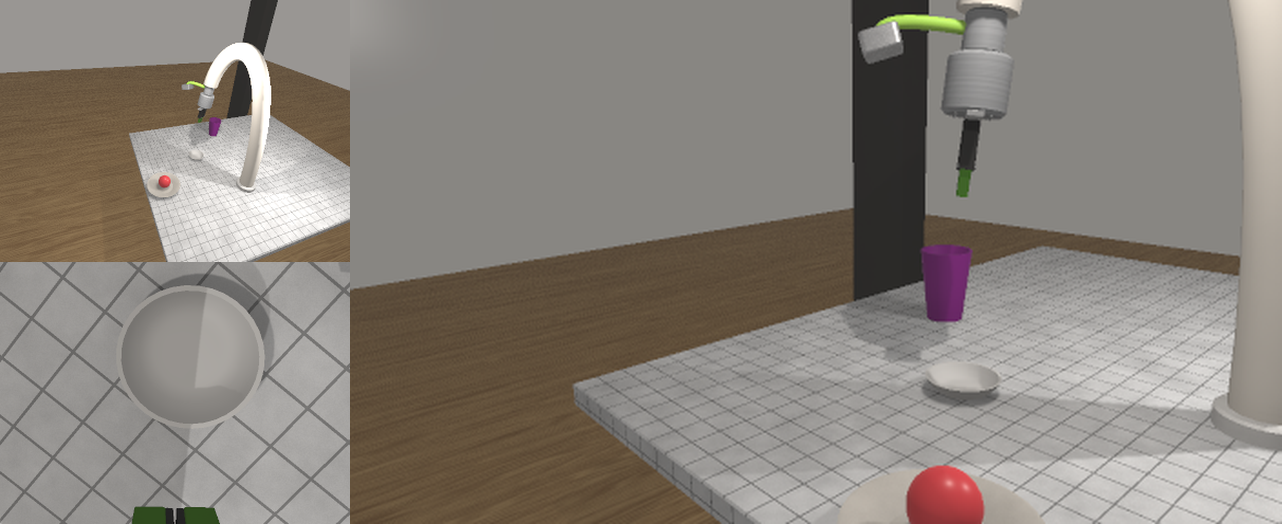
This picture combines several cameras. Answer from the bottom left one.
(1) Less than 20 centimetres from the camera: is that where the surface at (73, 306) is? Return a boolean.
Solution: false
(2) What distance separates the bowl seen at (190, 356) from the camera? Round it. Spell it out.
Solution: thirty-eight centimetres
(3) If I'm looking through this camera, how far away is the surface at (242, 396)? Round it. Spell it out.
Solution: thirty-seven centimetres
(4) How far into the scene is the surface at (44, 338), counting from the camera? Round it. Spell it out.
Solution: thirty-eight centimetres
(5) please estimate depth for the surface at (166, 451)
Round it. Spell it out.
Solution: forty centimetres
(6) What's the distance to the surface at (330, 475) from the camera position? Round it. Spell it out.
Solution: forty centimetres
